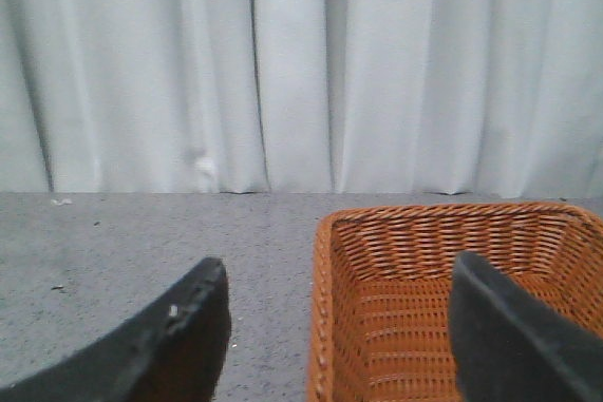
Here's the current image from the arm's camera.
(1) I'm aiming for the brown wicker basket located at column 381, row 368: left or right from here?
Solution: right
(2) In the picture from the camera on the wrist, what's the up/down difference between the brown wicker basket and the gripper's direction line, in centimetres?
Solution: 19.0 centimeters down
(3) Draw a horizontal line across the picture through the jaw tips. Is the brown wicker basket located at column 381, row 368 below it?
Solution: yes
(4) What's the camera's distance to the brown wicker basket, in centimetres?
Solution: 36.8 centimeters
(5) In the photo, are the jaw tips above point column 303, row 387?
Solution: yes
